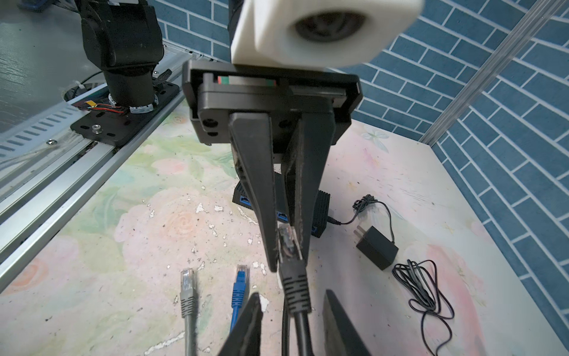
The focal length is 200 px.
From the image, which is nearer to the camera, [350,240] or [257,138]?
[257,138]

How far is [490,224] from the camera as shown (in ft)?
1.567

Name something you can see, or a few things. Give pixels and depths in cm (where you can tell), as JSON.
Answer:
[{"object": "table", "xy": [123, 277], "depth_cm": 20.5}, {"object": "black cable", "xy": [303, 330]}, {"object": "switch", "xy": [321, 206]}, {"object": "power adapter", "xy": [377, 247], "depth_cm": 29.4}]

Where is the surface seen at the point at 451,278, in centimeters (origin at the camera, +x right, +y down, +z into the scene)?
(27.0, 14.2, 33.3)

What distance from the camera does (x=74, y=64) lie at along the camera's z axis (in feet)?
1.269

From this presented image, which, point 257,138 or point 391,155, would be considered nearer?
point 257,138

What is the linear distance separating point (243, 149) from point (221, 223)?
199mm

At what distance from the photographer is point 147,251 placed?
22.5cm

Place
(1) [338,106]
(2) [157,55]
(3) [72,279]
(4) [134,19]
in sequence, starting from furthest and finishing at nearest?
1. (2) [157,55]
2. (4) [134,19]
3. (3) [72,279]
4. (1) [338,106]

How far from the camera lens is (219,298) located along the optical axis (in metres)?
0.218

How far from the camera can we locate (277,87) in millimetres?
104

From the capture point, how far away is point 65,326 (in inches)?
6.76

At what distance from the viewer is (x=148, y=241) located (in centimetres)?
23.2

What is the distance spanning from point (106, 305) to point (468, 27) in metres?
0.840

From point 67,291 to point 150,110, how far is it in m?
0.277

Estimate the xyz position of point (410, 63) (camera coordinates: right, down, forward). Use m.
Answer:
(0.337, -0.322, 0.560)

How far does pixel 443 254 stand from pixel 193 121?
0.441 meters

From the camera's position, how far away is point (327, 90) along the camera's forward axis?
0.387 ft
